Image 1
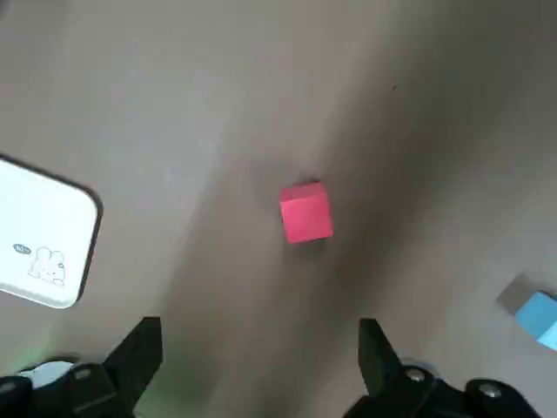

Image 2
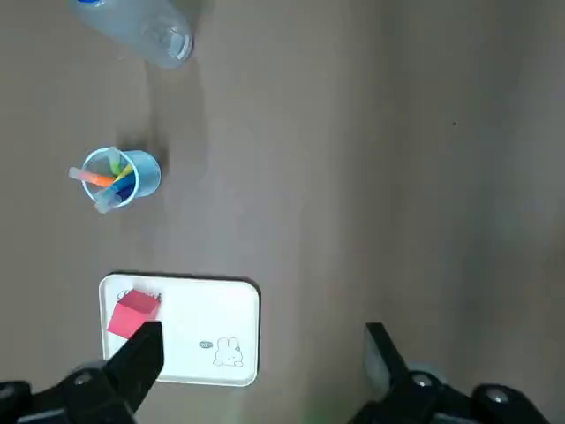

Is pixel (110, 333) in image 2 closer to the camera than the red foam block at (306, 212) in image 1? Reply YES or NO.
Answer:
NO
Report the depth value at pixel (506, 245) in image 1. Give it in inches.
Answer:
19.8
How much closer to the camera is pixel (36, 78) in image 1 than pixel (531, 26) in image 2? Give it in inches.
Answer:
3.9
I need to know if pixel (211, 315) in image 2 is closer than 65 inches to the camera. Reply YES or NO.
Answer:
YES
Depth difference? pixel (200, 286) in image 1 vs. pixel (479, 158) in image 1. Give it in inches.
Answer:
3.2
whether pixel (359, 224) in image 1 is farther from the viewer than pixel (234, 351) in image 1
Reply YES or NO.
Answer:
NO
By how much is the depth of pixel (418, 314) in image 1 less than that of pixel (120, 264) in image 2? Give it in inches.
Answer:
3.9
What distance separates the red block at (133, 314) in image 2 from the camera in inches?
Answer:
23.8
